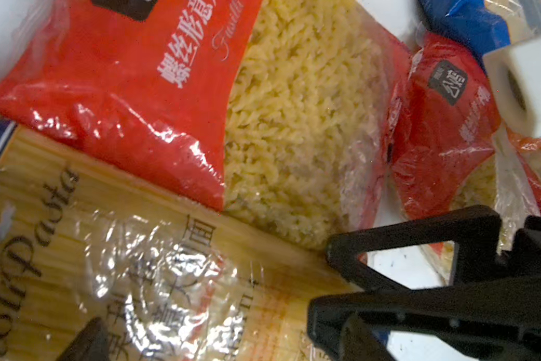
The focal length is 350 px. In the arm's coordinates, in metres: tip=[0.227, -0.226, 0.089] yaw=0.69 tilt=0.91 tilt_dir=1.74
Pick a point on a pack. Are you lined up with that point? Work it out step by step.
Pack: at (50, 239)
Going straight down, the gripper lands at: (153, 310)
Offset right in the picture ≈ -0.039 m
Offset up in the picture ≈ 0.024 m
Picture right, in the arm's axes = (cos(yaw), sin(yaw)) = (cos(0.69), sin(0.69)) = (0.771, 0.637)
Picture up, in the arm's axes = (-sin(yaw), cos(yaw)) = (-0.637, 0.771)
Move = offset right × picture right + offset up × picture up = -0.039 × (0.771, 0.637) + 0.024 × (-0.637, 0.771) = (-0.045, -0.006) m
Target = tip + move = (0.227, -0.226) + (-0.045, -0.006) = (0.182, -0.232) m
Length of the move = √((-0.045)² + (-0.006)²) = 0.045 m
Lined up (within 0.02 m)? 0.045 ≥ 0.02, so no
